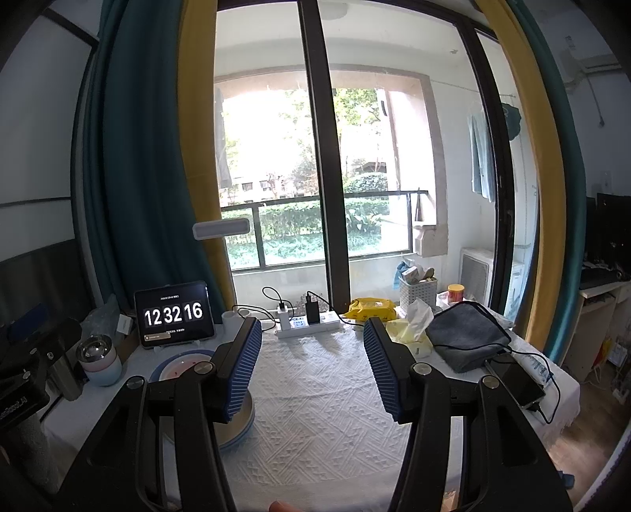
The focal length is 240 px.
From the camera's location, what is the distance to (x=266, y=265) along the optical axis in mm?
2296

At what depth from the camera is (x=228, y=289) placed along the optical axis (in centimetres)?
71.4

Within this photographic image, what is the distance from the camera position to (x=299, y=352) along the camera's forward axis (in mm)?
592

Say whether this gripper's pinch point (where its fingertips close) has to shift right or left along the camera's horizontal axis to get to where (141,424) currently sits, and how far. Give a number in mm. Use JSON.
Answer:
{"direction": "left", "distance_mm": 56}

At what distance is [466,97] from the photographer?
1793mm

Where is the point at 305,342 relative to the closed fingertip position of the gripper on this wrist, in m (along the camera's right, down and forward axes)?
(-0.020, 0.197, 0.506)

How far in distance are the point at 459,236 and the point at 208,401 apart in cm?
272.3

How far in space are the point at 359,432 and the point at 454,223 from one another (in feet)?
8.033

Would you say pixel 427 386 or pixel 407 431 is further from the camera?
pixel 407 431

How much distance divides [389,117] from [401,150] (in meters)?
0.359

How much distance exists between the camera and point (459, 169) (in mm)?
2061

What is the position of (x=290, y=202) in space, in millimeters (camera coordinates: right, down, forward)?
(-195, -497, 2168)

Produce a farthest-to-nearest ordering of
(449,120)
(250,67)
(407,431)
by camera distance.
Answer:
(449,120)
(250,67)
(407,431)

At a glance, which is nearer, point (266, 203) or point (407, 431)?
point (407, 431)

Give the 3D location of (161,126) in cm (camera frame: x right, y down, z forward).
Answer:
(-42.7, -37.2, 51.7)

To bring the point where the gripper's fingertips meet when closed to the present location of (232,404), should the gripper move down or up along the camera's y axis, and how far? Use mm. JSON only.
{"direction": "down", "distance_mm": 18}

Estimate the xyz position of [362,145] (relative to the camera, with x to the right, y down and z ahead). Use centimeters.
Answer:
(48.0, -106.6, 210.9)

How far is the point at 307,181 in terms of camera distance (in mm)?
2085

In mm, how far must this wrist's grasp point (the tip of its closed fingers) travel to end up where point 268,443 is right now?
344

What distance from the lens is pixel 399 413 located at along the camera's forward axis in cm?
6.7

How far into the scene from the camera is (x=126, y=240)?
609 mm

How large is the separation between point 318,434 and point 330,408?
67 millimetres

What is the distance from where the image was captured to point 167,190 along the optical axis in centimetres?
58.7

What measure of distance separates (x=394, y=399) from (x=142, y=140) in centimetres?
83.3

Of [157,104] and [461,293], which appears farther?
[461,293]

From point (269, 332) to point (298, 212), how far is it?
1625 mm

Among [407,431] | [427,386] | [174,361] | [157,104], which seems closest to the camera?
[427,386]
